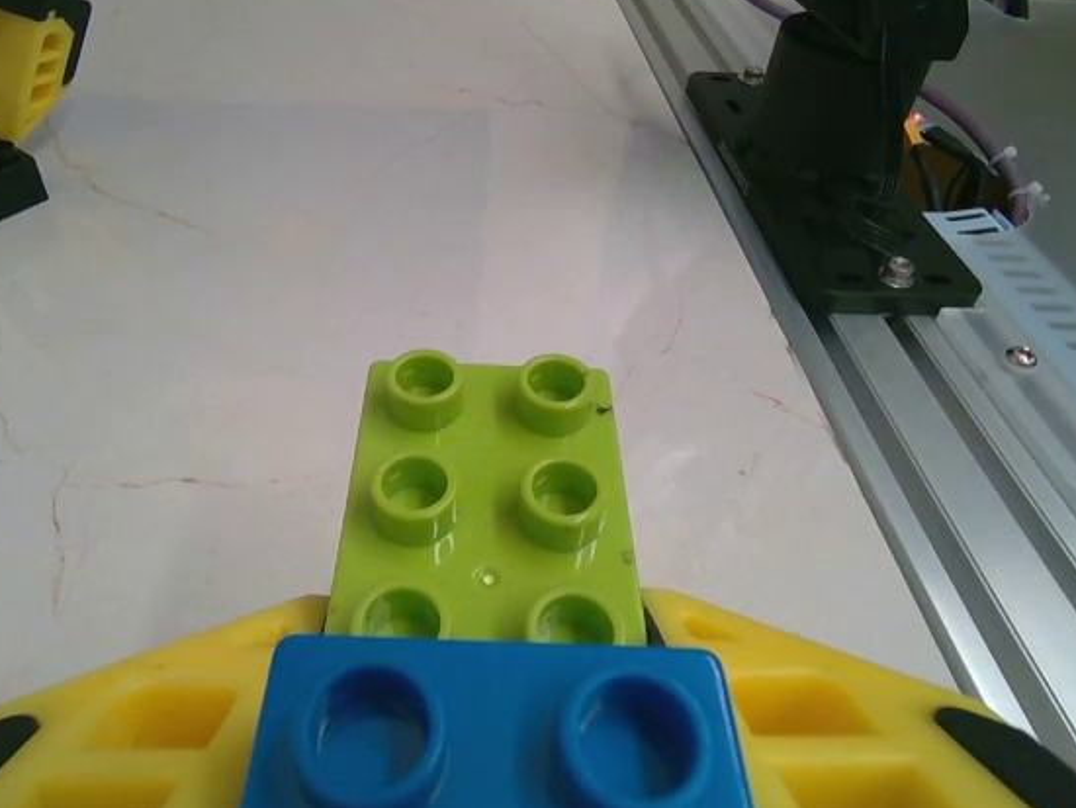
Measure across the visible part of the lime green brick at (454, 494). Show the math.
Physical size: about 3.0 cm
Endpoints: (349, 491), (627, 500)
Size in pixels = sqrt((627 - 349)^2 + (500 - 491)^2) = 278 px
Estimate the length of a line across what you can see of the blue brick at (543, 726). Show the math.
Physical size: about 3.4 cm
Endpoints: (259, 726), (736, 726)
Size in pixels = 736 - 259 = 477 px
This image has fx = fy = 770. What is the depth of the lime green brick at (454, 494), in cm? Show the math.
Depth = focal length * physical size / size in pixels = 770 * 3.0 / 278 = 8.3 cm
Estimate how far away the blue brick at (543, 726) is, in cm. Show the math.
Depth = focal length * physical size / size in pixels = 770 * 3.4 / 477 = 5.5 cm
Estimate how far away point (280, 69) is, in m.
0.415
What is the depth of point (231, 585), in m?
0.190
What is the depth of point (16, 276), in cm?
27.4
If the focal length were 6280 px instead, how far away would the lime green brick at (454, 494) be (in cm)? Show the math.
Depth = focal length * physical size / size in pixels = 6280 * 3.0 / 278 = 67.8 cm
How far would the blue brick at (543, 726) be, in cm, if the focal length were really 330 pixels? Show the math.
Depth = focal length * physical size / size in pixels = 330 * 3.4 / 477 = 2.4 cm
